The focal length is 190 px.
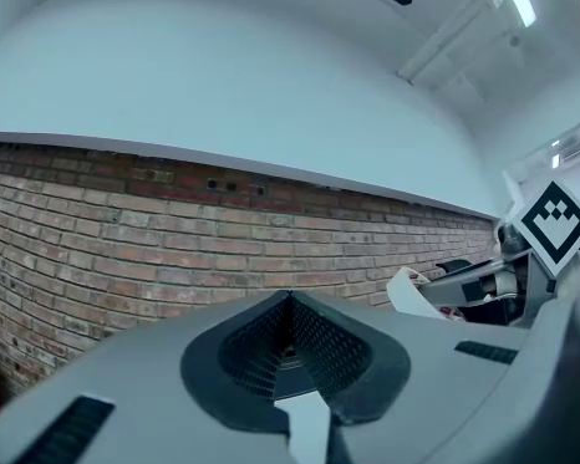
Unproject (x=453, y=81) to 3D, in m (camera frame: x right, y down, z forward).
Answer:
(2.307, -1.987, 1.540)

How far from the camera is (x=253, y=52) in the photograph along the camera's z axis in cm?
74.8

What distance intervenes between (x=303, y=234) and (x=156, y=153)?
2.223 ft

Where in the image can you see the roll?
(410, 291)

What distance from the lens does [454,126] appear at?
5.724 ft

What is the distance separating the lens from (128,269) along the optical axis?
1.840 feet

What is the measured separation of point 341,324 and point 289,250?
0.709 meters

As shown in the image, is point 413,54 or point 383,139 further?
point 413,54

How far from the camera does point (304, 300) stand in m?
0.103

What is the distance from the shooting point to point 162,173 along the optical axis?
648 mm

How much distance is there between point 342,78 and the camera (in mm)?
982

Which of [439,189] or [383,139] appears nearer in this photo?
[383,139]

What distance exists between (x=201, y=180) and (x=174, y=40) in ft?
2.746

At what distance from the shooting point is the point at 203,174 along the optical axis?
0.708 m

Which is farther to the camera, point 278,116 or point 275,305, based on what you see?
point 278,116

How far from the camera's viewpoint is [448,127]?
1609 mm

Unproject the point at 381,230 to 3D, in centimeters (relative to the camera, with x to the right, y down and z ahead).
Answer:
(51.7, 0.4, 100.2)

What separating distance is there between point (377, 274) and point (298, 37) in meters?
1.683
